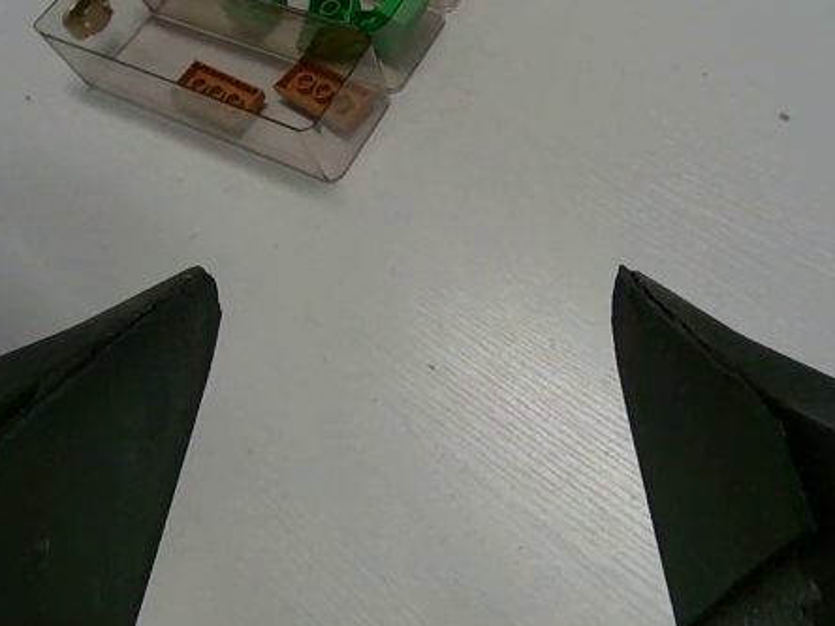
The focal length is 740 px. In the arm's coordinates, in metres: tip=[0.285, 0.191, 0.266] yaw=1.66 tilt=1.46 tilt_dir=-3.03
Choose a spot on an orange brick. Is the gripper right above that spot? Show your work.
Orange brick: at (313, 87)
Going straight down, the gripper lands at: (502, 515)
Gap right in the image ≈ -0.117 m
Gap up in the image ≈ 0.270 m
Image right, in the arm's axes = (cos(yaw), sin(yaw)) = (cos(1.66), sin(1.66)) = (-0.089, 0.996)
Image up, in the arm's axes = (-sin(yaw), cos(yaw)) = (-0.996, -0.089)
Move = gap right × image right + gap up × image up = -0.117 × (-0.089, 0.996) + 0.270 × (-0.996, -0.089) = (-0.259, -0.141) m
Target = tip + move = (0.285, 0.191) + (-0.259, -0.141) = (0.026, 0.050) m
Length of the move = √((-0.259)² + (-0.141)²) = 0.295 m
Lined up (within 0.02 m)? 0.295 ≥ 0.02, so no
